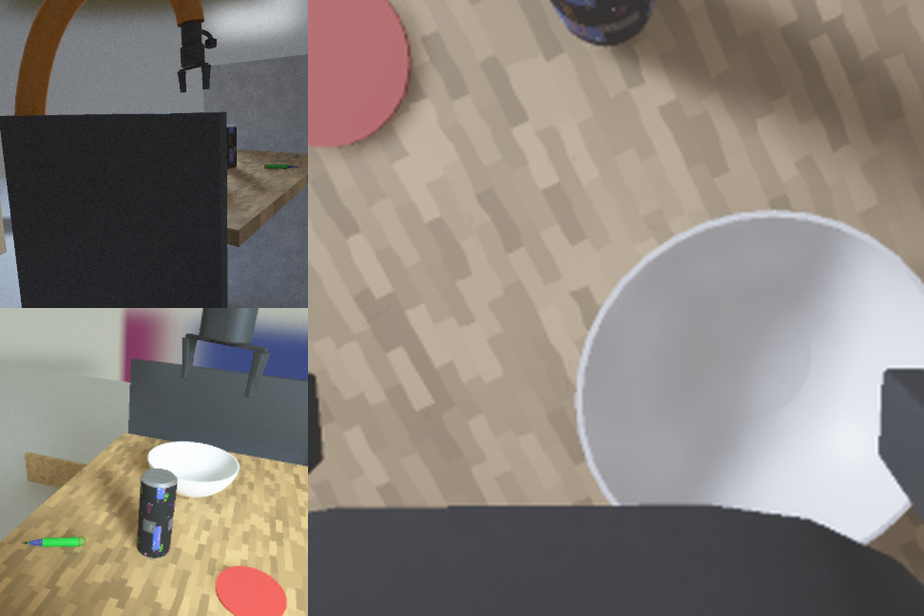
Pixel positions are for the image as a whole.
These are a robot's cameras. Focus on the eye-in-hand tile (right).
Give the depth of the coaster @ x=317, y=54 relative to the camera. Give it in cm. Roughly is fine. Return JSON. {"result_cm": 34}
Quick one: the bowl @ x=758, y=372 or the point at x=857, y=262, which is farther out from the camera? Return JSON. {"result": "bowl @ x=758, y=372"}
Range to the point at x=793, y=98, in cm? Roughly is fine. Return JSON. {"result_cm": 34}
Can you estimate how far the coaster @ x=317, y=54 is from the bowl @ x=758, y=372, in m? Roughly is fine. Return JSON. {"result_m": 0.30}
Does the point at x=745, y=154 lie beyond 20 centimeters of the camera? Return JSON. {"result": true}
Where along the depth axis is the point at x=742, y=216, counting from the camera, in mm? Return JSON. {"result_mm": 293}
